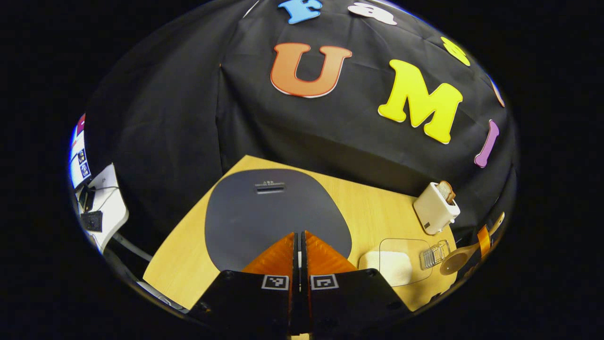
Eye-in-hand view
Check whether the distance from the camera to point (209, 116) is below 300 millimetres. Answer in JSON. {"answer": false}
Point (393, 208) or point (309, 192), which one's closer? Answer in JSON. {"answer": "point (309, 192)"}
Range to point (189, 180), in millimeters? No need to be exact. Answer in JSON. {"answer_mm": 690}
Under 300 millimetres from the camera, point (341, 86)? Answer in JSON. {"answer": false}
